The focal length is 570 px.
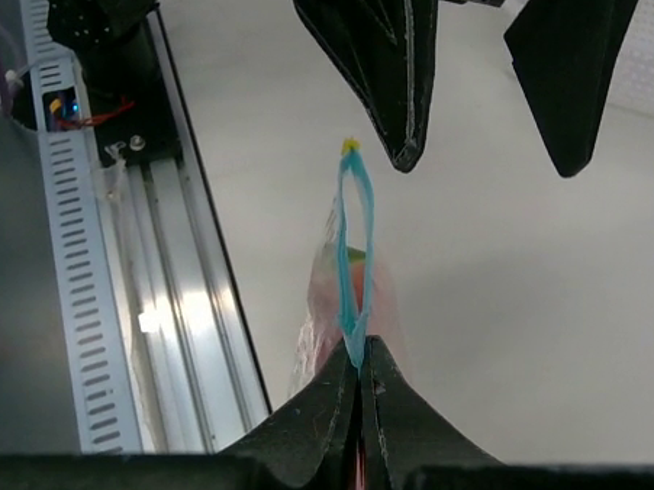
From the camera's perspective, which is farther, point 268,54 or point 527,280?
point 268,54

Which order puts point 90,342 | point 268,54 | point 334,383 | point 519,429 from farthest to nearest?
point 268,54 → point 90,342 → point 519,429 → point 334,383

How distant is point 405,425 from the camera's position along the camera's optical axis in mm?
86

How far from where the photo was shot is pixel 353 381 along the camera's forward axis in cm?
10.9

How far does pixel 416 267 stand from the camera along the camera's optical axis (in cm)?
47.0

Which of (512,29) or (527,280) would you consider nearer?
(512,29)

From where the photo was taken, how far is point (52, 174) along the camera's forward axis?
1.677 feet

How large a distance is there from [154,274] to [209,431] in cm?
13.4

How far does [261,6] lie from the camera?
24.56 inches

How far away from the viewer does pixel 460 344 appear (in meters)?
0.44

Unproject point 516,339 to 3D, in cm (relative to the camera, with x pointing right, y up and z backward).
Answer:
(15.1, -7.6, -43.9)

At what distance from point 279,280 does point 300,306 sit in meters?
0.03

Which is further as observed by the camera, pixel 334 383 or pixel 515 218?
pixel 515 218

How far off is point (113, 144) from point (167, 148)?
47 mm

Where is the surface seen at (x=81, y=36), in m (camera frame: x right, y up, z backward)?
(-0.191, 0.163, -0.466)

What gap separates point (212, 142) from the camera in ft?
1.75

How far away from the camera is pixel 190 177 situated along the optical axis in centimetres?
51.2

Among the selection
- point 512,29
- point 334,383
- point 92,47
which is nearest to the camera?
point 334,383

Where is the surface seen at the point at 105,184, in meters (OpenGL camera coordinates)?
(-0.189, 0.051, -0.505)

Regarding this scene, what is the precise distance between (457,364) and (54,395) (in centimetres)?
29.6

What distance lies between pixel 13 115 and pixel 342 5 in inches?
17.92

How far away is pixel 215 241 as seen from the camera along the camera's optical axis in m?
0.48

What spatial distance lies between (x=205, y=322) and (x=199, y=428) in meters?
0.08
